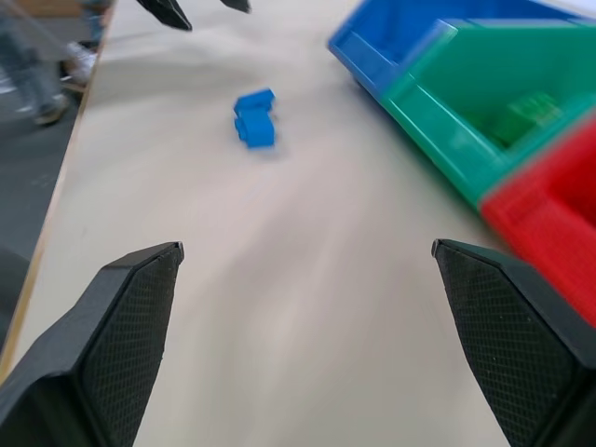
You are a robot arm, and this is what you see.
The spot at pixel (434, 138) has a depth from the camera of 233mm.
Between the spot at pixel (262, 346) and the spot at pixel (99, 323), the one more in the foreground is the spot at pixel (99, 323).
Given the spot at pixel (507, 350) and the spot at pixel (575, 117), the farther one from the lens is the spot at pixel (575, 117).
Looking through the camera, the spot at pixel (319, 362) is about 150mm away.
Looking through the camera, the spot at pixel (37, 261) is about 179mm away.
The real-world distance between the spot at pixel (99, 323) and the spot at pixel (262, 346) is approximately 103mm.
